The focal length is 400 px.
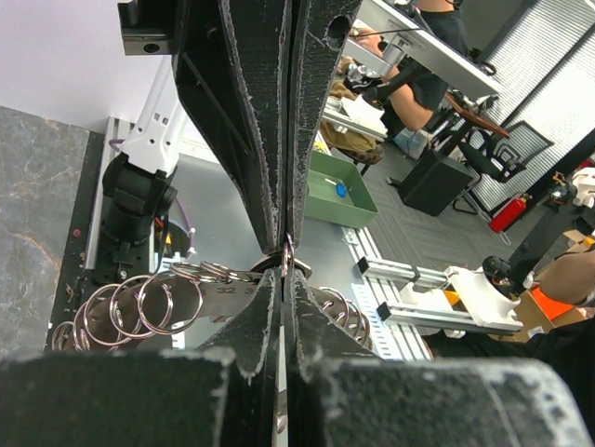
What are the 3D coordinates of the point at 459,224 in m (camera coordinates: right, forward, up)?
(1.431, 3.579, -0.012)

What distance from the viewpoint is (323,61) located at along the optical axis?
0.122 meters

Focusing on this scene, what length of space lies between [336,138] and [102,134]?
931 mm

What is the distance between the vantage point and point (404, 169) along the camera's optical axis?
151.57 inches

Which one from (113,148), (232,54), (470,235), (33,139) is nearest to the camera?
(232,54)

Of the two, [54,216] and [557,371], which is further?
[557,371]

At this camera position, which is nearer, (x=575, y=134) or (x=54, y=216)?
(x=54, y=216)

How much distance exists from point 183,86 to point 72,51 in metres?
0.654

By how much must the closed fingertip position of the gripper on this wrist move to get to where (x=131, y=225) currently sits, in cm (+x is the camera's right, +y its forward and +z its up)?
(-22.2, 39.5, 1.6)

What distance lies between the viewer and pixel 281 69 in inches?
4.68

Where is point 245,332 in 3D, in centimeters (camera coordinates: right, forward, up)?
(-1.1, 8.6, -2.4)

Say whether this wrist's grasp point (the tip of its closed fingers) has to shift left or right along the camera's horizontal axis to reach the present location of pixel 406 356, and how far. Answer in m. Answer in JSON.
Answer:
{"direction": "right", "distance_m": 0.198}

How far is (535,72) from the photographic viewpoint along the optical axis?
3.997 m

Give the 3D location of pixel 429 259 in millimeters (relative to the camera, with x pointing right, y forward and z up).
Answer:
(902, 2780, -246)

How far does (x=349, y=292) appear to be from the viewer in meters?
0.761

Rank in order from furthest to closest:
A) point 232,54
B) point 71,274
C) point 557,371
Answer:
1. point 557,371
2. point 71,274
3. point 232,54

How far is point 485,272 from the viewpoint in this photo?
895 millimetres

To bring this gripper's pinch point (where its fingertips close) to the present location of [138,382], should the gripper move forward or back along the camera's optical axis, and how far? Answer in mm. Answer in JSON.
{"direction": "back", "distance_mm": 118}

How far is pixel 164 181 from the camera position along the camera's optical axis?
0.494 m

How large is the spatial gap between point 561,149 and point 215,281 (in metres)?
4.486

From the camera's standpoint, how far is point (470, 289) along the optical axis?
2.982ft

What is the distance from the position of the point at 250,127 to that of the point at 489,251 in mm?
3745

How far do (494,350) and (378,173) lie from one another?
8.732 ft

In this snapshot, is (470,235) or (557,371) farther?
(470,235)

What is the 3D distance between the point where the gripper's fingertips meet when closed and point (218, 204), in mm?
625

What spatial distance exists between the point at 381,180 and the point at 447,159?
0.538m

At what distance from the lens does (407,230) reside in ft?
9.631
